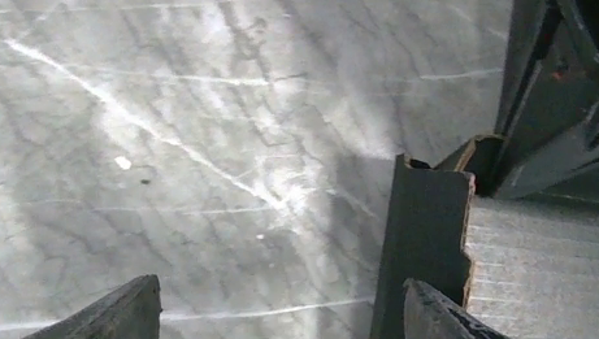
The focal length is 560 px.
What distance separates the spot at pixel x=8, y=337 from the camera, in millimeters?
The estimated depth of the spot at pixel x=8, y=337 from the camera is 164 mm.

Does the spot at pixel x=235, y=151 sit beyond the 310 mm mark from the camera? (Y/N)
N

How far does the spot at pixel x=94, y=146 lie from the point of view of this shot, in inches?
The spot at pixel x=94, y=146 lies at roughly 6.8 in from the camera.

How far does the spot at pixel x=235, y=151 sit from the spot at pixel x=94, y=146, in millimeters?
In the real scene, the spot at pixel x=94, y=146 and the spot at pixel x=235, y=151 are separated by 43 mm, point to point.

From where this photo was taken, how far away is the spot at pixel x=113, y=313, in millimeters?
The spot at pixel x=113, y=313 has a depth from the camera of 113 mm.

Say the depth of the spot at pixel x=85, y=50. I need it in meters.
The spot at pixel x=85, y=50 lies at roughly 0.172 m from the camera.

